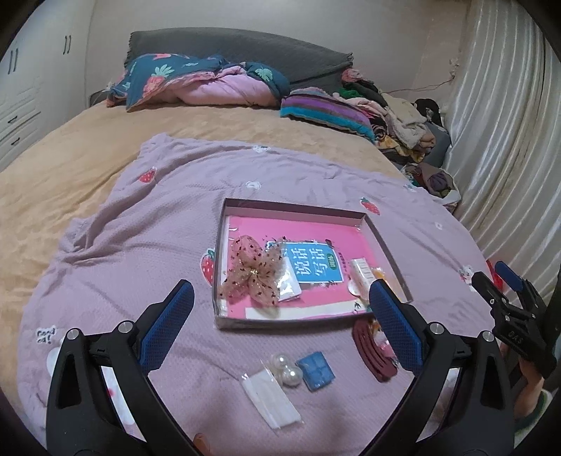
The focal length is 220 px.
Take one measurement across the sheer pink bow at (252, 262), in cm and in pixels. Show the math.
Actual size ≈ 7.9 cm
Edge pixels: (249, 296), (255, 240)
Apparent size = √((255 − 249)² + (296 − 240)²) = 56 px
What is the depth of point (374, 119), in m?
1.456
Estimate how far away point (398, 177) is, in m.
0.824
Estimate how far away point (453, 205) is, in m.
1.256
